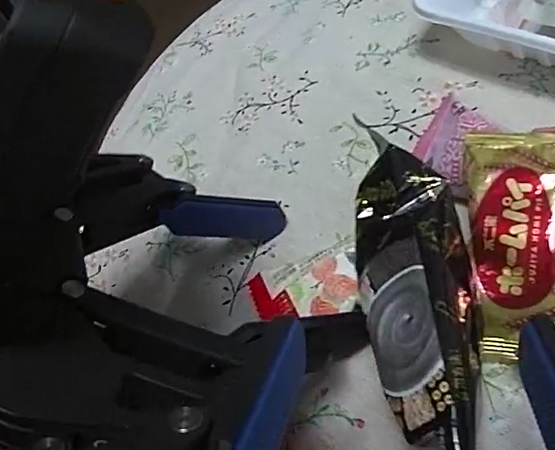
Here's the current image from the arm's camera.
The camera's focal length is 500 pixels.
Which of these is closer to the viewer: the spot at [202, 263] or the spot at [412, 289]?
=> spot at [412, 289]
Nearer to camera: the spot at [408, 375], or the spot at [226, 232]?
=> spot at [408, 375]
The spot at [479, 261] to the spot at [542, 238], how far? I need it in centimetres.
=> 2.3
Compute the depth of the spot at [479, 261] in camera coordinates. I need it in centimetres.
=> 15.3
